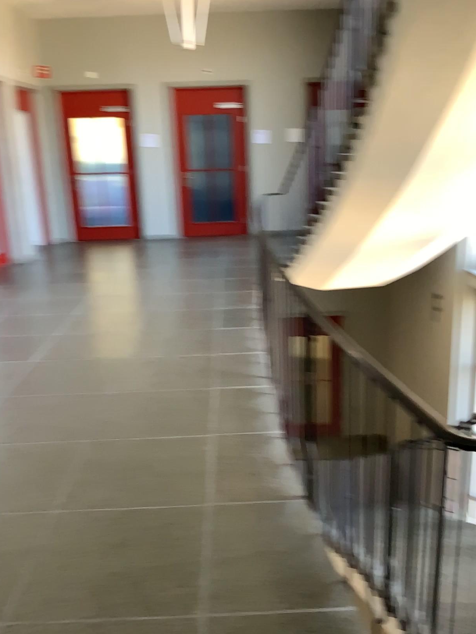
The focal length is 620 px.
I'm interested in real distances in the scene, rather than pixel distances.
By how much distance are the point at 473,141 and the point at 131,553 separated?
3.32 meters

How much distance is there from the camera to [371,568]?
3.75 meters

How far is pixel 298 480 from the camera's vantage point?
299 centimetres

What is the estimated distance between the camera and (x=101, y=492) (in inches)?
115

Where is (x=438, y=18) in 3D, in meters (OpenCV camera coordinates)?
(1.01, -1.50, 3.09)

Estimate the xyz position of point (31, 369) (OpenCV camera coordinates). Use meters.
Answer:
(-1.48, 0.38, 4.51)

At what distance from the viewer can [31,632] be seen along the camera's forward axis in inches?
83.2

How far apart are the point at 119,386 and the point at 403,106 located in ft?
8.36

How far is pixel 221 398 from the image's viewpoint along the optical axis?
3.93m

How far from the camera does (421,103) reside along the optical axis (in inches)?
148

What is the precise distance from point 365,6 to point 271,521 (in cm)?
272

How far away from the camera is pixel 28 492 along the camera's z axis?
2.94 meters

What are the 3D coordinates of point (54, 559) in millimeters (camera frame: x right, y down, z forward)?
(-714, 948, 2467)

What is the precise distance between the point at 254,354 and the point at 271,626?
8.63ft

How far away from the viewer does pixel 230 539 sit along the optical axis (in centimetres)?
256

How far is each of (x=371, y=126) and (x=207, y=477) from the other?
2.49 metres

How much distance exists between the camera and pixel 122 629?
83.2 inches
